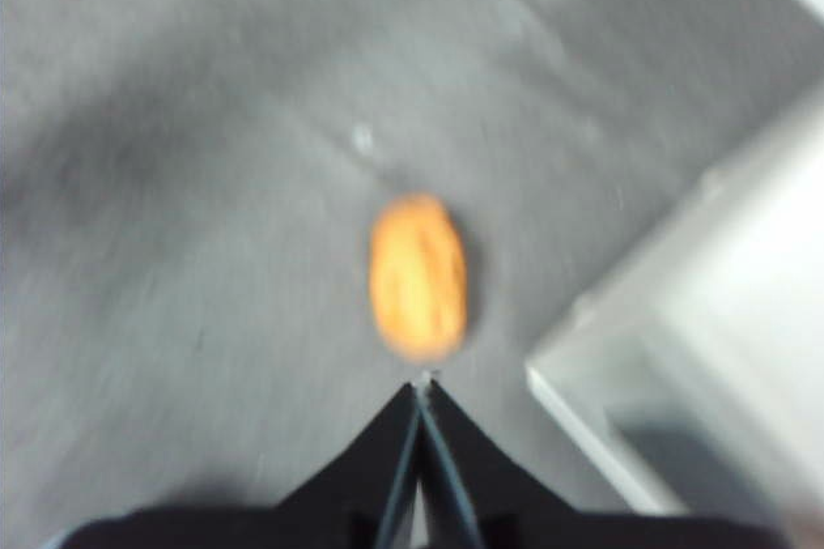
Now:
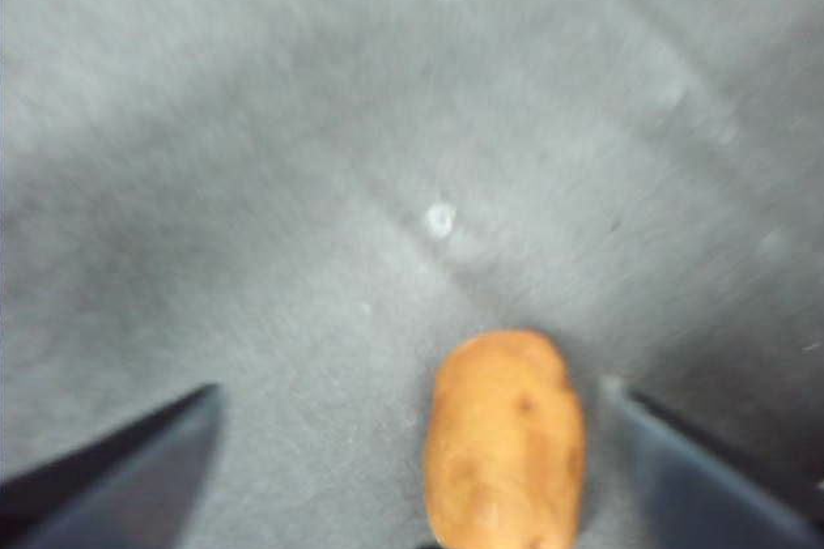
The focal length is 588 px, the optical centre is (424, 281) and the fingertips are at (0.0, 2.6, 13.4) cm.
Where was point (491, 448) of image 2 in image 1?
[406, 267]
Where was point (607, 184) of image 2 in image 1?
[476, 101]
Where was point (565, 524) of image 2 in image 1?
[455, 305]
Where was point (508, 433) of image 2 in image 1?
[416, 260]
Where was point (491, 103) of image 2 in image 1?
[389, 53]
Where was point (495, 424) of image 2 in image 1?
[408, 257]
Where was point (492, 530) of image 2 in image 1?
[412, 315]
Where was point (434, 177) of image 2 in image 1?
[355, 109]
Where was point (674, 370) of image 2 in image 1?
[527, 219]
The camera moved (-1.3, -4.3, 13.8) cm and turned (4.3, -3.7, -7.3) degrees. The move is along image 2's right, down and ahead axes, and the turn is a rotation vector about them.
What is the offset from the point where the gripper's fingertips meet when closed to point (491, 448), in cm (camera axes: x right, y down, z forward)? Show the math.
Match in image 1: (406, 267)
Lens distortion: small
With the camera's turn undone = (406, 267) rotated by (-4.3, 3.7, 7.3) degrees = (443, 311)
Shift in y = 311 - 448 = -137 px
Pixels from centre = 311 - 281 = 30 px
Depth = (focal length * move down - pixels from centre * move ahead) / shift = (588 * (-4.3) - 30 * 13.8) / (-137) = (-2528.4 - 414) / (-137) = -2942.4 / (-137) = 21.5 cm
Right of the camera = (x - centre x) * depth / focal length = (491 - 424) * 21.5 / 588 = 2.4 cm
Down from the camera = (y - centre y) * depth / focal length = (448 - 281) * 21.5 / 588 = 6.1 cm
From the fingertips = (right, down, depth) - fingertips = (2.4, 6.1, 21.5) - (0.0, 2.6, 13.4) = (2.4, 3.5, 8.1) cm
If I closed now, would that point be between the fingertips? no
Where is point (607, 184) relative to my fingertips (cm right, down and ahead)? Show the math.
Match in image 1: (476, 101)
Lens distortion: small
With the camera's turn undone = (476, 101) rotated by (-4.3, 3.7, 7.3) degrees = (533, 157)
Shift in x = 533 - 607 = -74 px
Pixels from centre = 533 - 424 = 109 px
Depth = (focal length * move right - pixels from centre * move ahead) / shift = (588 * (-1.3) - 109 * 13.8) / (-74) = (-764.4 - 1504.2) / (-74) = -2268.6 / (-74) = 30.7 cm
Right of the camera = (x - centre x) * depth / focal length = (607 - 424) * 30.7 / 588 = 9.6 cm
Down from the camera = (y - centre y) * depth / focal length = (184 - 281) * 30.7 / 588 = -5.1 cm
From the fingertips = (right, down, depth) - fingertips = (9.6, -5.1, 30.7) - (0.0, 2.6, 13.4) = (9.6, -7.7, 17.3) cm
If I closed now, would that point be between the fingertips? no
